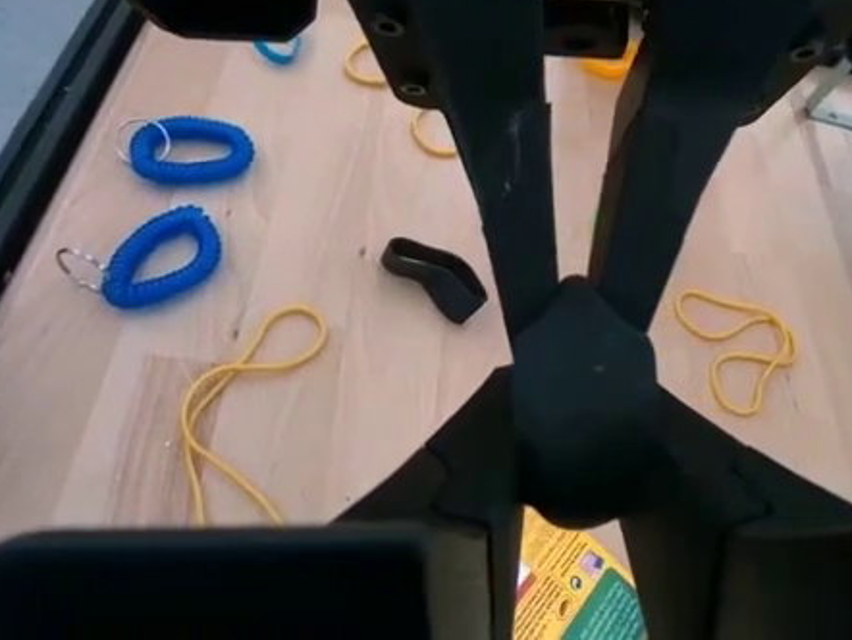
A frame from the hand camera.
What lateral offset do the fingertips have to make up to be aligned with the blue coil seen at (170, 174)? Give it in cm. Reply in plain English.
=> That's 18.2 centimetres left.
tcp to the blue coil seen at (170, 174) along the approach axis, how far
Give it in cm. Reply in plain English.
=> Around 21.8 centimetres to go.
